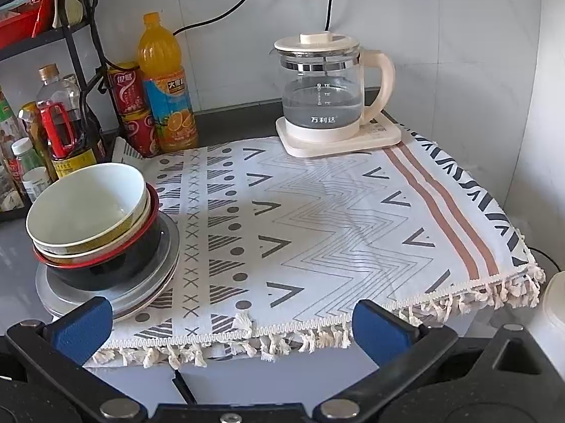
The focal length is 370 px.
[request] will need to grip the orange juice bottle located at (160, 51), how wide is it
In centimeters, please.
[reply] My estimate is 7.7 cm.
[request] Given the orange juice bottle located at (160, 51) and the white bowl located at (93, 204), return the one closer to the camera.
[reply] The white bowl is in front.
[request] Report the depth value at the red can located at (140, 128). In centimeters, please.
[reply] 72.1 cm, roughly.
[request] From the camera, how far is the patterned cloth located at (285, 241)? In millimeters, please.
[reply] It's about 494 mm away.
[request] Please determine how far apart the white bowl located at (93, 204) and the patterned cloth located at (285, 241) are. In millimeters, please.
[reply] My estimate is 259 mm.
